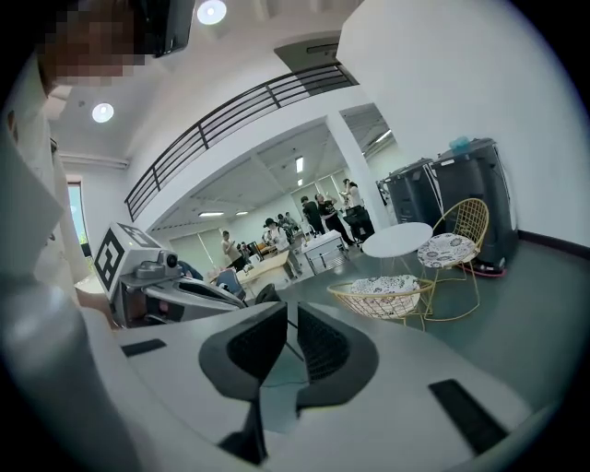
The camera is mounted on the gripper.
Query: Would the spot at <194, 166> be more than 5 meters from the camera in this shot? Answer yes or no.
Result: No.
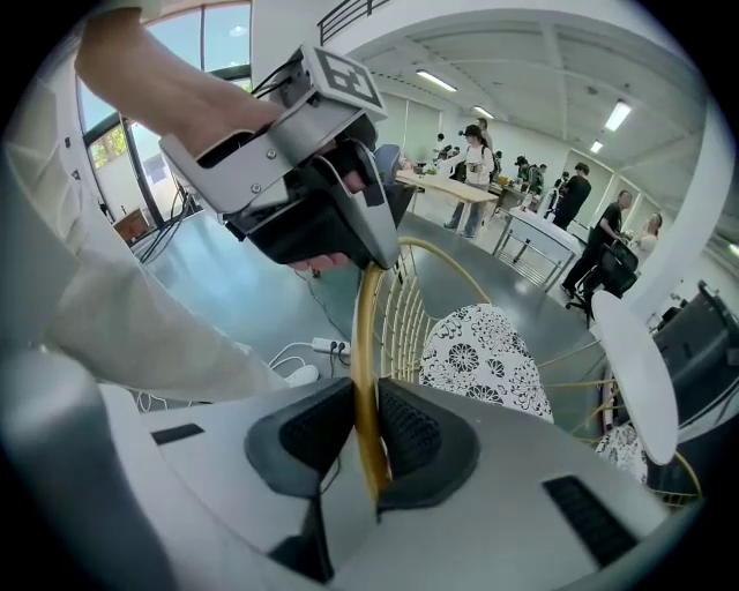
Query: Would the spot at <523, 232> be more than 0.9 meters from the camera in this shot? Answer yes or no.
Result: Yes.
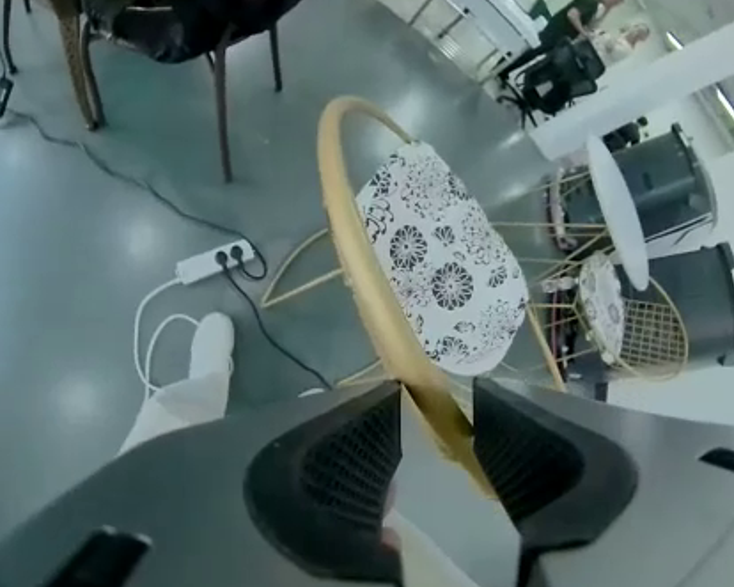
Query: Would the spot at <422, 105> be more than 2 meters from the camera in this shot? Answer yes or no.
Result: No.
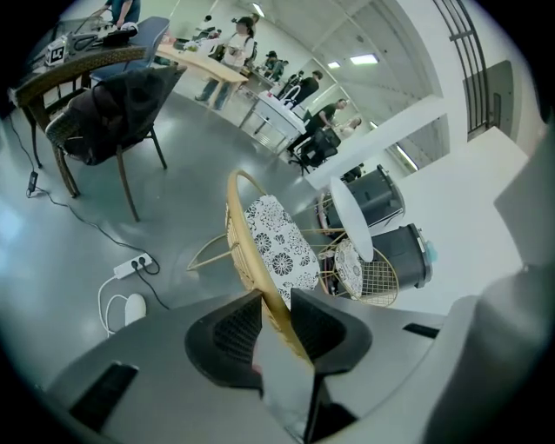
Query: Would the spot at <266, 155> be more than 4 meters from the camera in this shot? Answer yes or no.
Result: No.
